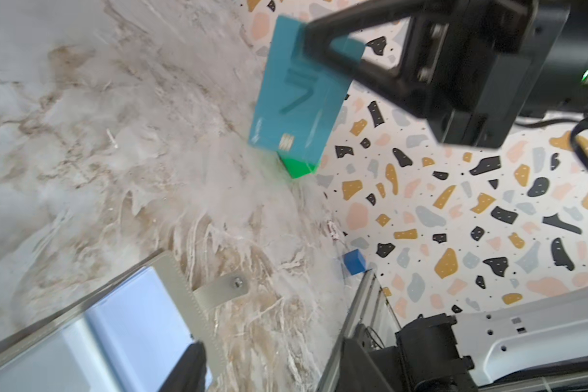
For the teal credit card at pixel <296, 99> to get to the holder at pixel <41, 378>, it must be dragged across the image to the left.
The holder at pixel <41, 378> is the target; the vertical direction the teal credit card at pixel <296, 99> needs to travel in the image is down.
